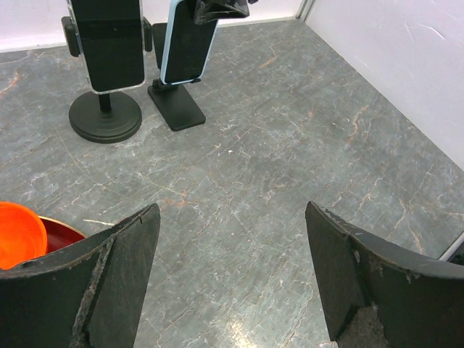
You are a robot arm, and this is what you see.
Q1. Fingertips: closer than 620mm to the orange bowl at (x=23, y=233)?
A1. Yes.

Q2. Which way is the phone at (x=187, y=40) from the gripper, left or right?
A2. Looks like left.

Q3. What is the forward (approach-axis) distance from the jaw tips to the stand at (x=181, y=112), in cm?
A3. That'd be 33.9cm.

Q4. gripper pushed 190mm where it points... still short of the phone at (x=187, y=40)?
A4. Yes.

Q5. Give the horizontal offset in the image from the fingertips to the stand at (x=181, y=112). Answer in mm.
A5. From here, 98mm to the left.

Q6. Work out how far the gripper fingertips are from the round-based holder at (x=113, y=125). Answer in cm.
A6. About 38.0cm from the round-based holder at (x=113, y=125).

